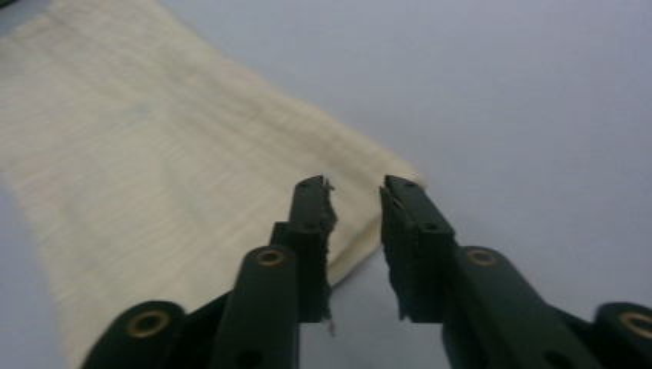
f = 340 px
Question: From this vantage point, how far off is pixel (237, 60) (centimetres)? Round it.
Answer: 22 cm

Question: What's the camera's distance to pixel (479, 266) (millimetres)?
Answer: 67 mm

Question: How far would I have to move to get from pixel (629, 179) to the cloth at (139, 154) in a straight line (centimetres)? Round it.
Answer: 25 cm

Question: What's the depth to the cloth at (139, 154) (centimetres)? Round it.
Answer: 19 cm

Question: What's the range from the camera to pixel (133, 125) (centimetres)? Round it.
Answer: 20 cm

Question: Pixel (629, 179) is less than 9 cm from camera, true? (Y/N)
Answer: N

